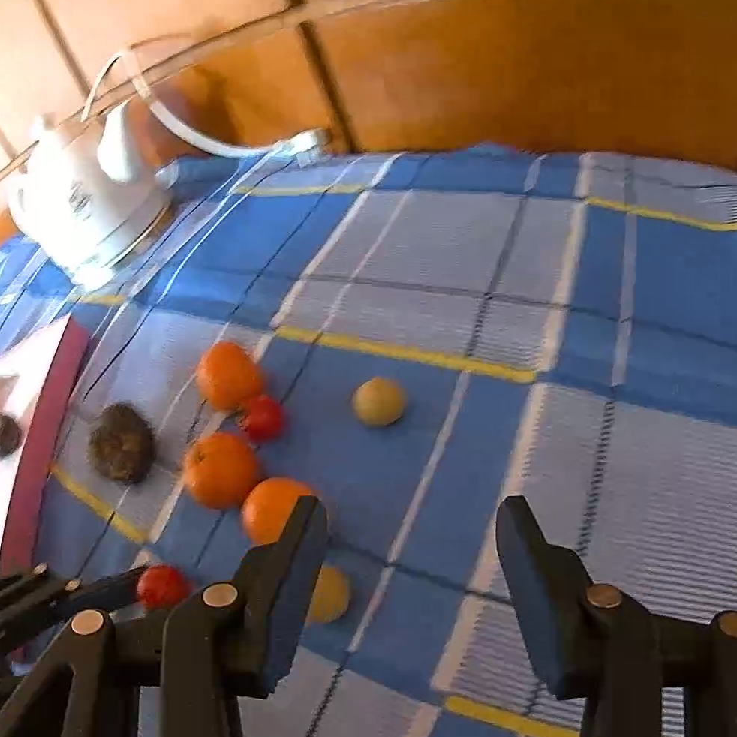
Is pulling the yellow fruit at (380,399) to the right in the photo a way to move it away from the red fruit at (163,586)? yes
If this photo were printed and then turned round through a half circle, which side would the blue checked cloth at (734,389) be on, left or right? left
Sorting by position in the frame with the lowest in the image listed first, which of the red fruit at (163,586) or the yellow fruit at (380,399) comes first? the red fruit
From the camera's view, which way should the yellow fruit at (380,399) be slid if it is meant to get closer to the red fruit at (163,586) sideways: right or left? left
